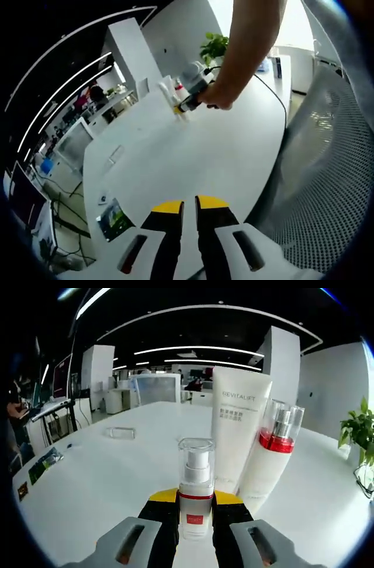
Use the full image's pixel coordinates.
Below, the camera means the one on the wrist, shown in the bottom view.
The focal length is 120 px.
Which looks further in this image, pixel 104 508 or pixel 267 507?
pixel 267 507

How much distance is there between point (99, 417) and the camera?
2687mm

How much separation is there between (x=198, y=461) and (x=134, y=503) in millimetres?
146

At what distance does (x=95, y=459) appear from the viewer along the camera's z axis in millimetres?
224

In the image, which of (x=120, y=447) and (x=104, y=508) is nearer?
(x=104, y=508)

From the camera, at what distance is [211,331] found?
9.099ft

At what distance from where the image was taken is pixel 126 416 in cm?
54.2

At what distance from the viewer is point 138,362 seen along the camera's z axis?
4.661m

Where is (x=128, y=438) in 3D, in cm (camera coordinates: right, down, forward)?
(-19.9, 1.3, 33.8)

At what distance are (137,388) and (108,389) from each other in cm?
284.3

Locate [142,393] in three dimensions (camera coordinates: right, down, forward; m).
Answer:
(-0.488, -0.385, 1.035)

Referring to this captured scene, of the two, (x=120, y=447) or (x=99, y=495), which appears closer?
(x=99, y=495)

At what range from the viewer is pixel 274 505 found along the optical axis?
15.9 centimetres

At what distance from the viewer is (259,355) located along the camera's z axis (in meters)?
3.630

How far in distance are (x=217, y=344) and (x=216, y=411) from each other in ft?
16.110

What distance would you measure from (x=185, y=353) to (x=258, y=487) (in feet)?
18.725

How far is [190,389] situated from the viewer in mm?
2241

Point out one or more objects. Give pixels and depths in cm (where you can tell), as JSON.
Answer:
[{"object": "bench", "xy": [87, 480]}, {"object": "white tube", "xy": [236, 428], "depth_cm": 11.4}, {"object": "small pump bottle", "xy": [196, 486], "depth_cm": 8.6}]
